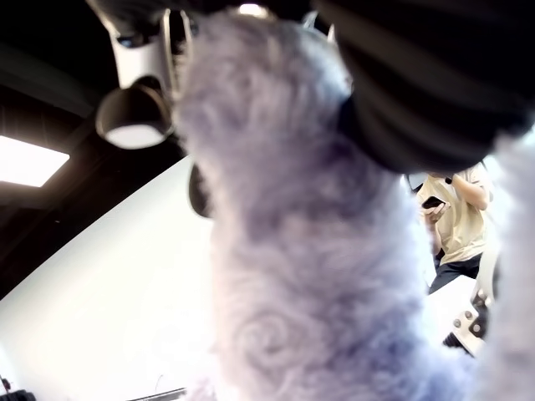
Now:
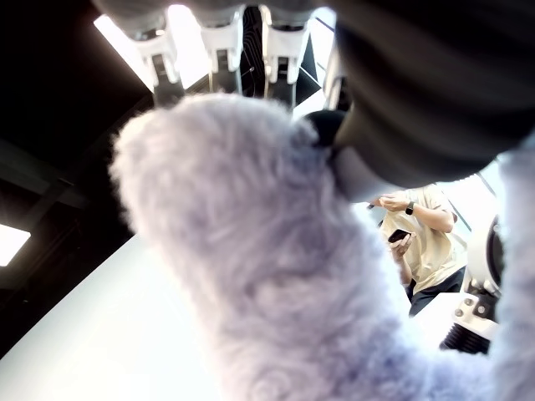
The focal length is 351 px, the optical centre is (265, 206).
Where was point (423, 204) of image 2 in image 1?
[463, 176]
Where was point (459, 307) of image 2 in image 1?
[459, 317]
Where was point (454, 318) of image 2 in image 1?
[453, 328]
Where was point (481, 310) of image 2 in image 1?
[476, 329]
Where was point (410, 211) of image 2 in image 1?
[449, 181]
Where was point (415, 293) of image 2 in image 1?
[441, 264]
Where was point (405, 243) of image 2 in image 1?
[438, 211]
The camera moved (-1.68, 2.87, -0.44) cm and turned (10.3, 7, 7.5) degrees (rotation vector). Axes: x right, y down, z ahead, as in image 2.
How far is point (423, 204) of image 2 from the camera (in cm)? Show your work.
In image 1: (463, 176)
Lens distortion: too large to triangulate
Estimated depth: about 155.1 cm
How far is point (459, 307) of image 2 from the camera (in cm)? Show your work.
In image 1: (459, 317)
Lens distortion: too large to triangulate
Estimated depth: about 23.0 cm
